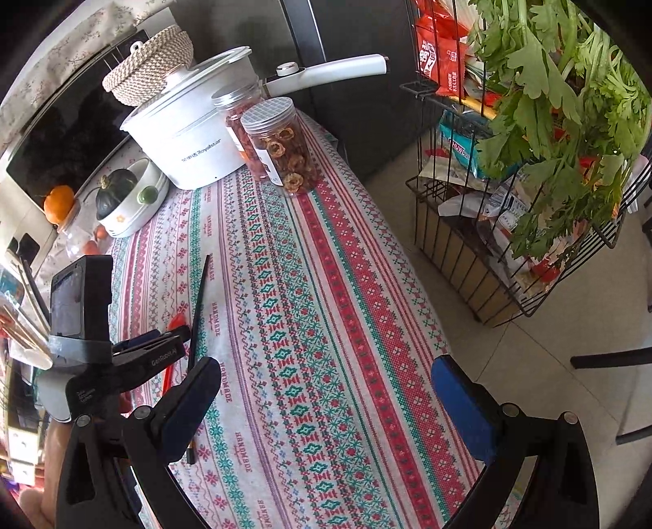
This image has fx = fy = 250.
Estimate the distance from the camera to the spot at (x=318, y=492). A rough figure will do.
About 6 inches
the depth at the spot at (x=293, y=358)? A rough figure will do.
About 8 inches
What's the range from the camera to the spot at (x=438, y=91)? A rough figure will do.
About 8 inches
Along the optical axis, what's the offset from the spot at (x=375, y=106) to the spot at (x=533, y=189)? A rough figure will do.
About -13 inches
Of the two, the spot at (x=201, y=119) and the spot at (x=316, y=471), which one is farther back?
The spot at (x=201, y=119)
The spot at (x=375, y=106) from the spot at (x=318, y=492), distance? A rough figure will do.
About 28 inches
